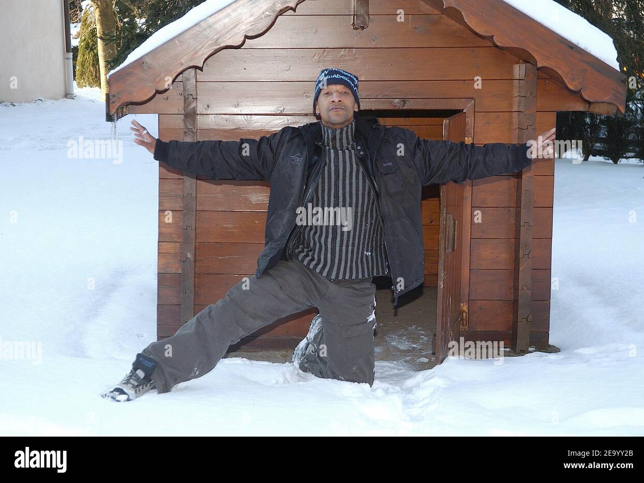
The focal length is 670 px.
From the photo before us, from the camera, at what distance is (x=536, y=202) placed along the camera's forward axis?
5136 mm

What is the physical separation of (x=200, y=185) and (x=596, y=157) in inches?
577

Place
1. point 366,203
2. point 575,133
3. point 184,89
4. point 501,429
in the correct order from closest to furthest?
point 501,429 < point 366,203 < point 184,89 < point 575,133

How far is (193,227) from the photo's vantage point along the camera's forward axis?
16.7 ft

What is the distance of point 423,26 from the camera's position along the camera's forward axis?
16.4 feet

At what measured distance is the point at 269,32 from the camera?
4.99m

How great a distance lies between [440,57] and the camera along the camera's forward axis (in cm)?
500

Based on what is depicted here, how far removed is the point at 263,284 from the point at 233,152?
828 millimetres

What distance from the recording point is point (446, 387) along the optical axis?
4115 mm

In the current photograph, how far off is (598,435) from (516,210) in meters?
2.42

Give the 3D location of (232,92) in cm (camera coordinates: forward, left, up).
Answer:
(506, 68, 113)

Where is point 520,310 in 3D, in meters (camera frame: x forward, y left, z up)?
(5.13, -1.53, -0.53)

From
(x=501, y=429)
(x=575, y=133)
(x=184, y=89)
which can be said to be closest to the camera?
(x=501, y=429)

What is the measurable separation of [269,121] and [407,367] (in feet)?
7.09

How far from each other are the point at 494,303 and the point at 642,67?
24.3ft

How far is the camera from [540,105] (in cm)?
505

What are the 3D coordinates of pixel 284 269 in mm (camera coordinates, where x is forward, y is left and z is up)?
(3876, 219, -165)

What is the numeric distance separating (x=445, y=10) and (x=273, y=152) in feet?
6.00

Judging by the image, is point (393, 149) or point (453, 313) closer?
point (393, 149)

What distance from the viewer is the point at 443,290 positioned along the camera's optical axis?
4.83 meters

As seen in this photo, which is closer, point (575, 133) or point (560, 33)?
point (560, 33)

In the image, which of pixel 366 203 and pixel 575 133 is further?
pixel 575 133

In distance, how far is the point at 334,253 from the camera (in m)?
3.87
